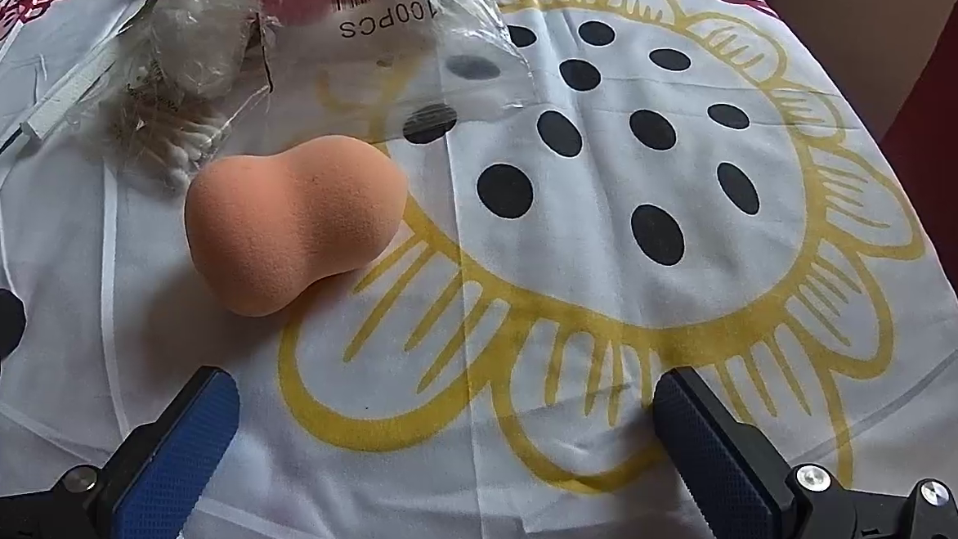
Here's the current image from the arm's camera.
Q: The peach gourd-shaped sponge width?
A: 3.2 centimetres wide.
Q: Estimate how far from the lens the peach gourd-shaped sponge is.
A: 10.8 centimetres from the camera.
